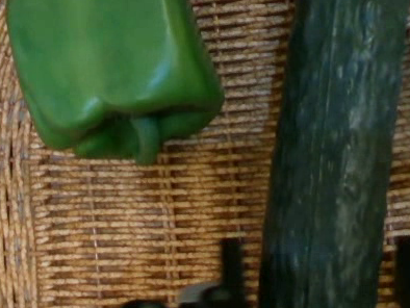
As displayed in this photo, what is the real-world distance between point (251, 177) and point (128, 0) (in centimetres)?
9.0

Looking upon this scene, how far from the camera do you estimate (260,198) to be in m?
0.253

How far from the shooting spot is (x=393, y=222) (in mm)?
240

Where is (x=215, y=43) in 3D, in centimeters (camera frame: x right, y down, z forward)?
(0.5, -4.6, 26.0)

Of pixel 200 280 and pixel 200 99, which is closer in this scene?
pixel 200 99

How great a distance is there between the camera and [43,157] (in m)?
0.272

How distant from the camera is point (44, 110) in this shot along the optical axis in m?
0.205

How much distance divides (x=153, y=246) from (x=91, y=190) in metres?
0.036

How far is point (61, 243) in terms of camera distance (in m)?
0.269

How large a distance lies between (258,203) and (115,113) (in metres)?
0.077

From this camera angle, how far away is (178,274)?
25.9 cm

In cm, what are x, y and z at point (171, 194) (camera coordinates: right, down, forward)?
(-1.4, 1.7, 26.1)

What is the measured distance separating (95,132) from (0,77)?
69mm

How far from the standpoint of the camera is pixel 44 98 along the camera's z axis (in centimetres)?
20.5

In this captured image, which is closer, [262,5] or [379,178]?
[379,178]

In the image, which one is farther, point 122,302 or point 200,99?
point 122,302

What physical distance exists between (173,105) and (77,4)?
45 mm

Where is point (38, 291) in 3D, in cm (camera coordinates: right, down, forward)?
(-7.0, 5.8, 26.6)

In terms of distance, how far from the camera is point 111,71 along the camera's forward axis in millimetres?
201

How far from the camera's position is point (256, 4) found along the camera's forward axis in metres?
0.256

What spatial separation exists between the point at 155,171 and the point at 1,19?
0.291 ft
